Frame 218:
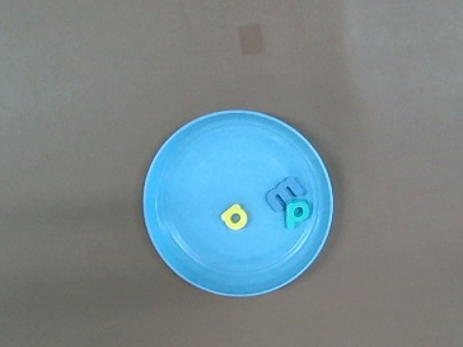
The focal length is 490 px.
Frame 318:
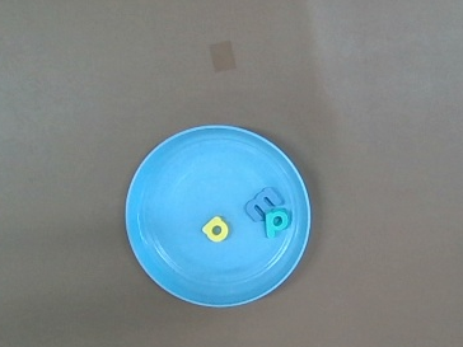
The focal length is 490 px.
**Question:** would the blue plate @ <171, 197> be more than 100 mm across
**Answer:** Yes

